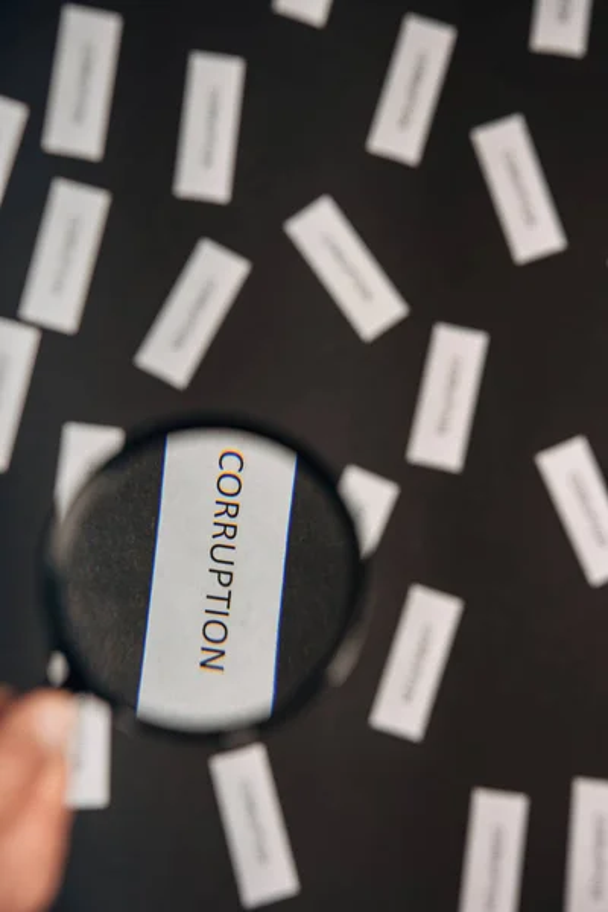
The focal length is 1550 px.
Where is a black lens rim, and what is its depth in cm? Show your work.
Location: (321, 668)
Edge pixels: (50, 625), (357, 549)
Apparent span = √((357 − 50)² + (625 − 549)²) = 316 px
Actual span ≈ 7.3 cm
Depth = focal length × actual span / apparent span = 1550 × 7.3 / 316 = 35.8 cm
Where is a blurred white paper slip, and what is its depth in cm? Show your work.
Location: (254, 826)
Edge pixels: (236, 751), (271, 902)
Apparent span = √((271 − 236)² + (902 − 751)²) = 155 px
Actual span ≈ 4.8 cm
Depth = focal length × actual span / apparent span = 1550 × 4.8 / 155 = 48.0 cm
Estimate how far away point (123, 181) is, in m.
0.494
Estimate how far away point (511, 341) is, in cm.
50.0
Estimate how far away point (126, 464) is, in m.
0.359
